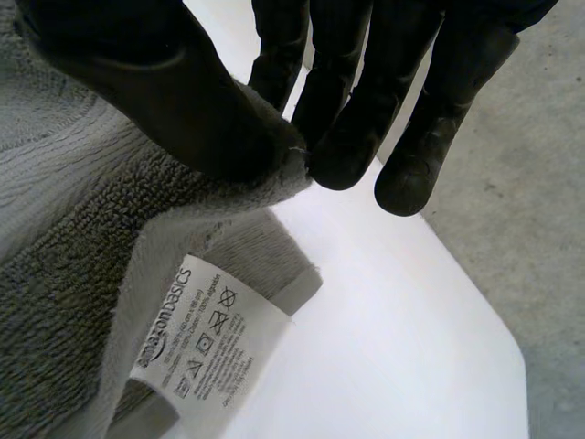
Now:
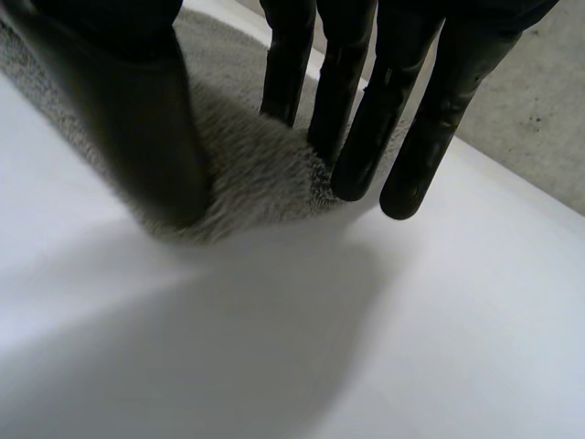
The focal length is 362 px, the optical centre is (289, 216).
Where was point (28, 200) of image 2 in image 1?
out of view
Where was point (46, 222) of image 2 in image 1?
out of view
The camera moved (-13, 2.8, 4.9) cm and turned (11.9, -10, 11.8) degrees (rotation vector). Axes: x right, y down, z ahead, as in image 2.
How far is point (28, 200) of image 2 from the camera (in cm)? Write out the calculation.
Match in image 1: out of view, so can't triangulate
Estimated depth: about 21.1 cm
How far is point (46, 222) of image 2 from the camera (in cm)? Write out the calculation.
Match in image 1: out of view, so can't triangulate
Estimated depth: about 20.6 cm
